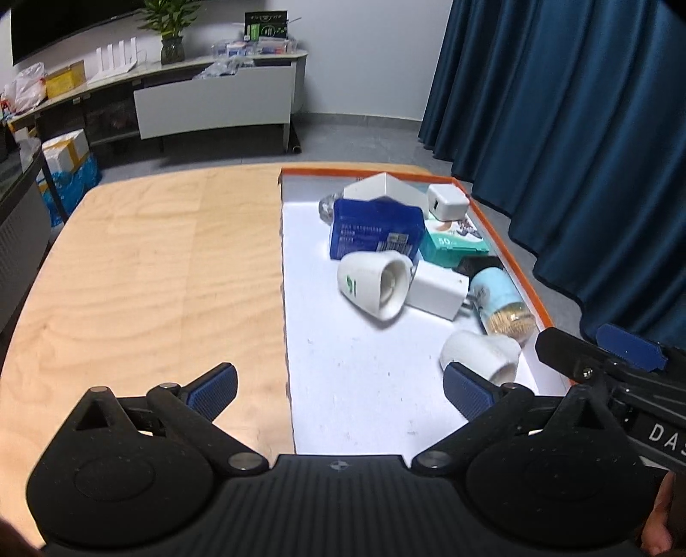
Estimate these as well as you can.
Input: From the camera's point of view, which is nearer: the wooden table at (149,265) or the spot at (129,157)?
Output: wooden table at (149,265)
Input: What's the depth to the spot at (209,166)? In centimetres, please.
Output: 116.6
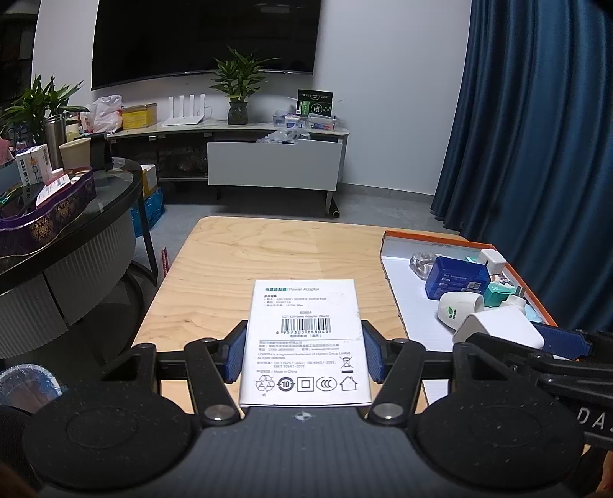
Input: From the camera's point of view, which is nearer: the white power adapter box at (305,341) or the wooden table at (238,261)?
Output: white power adapter box
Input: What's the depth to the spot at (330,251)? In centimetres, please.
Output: 47.7
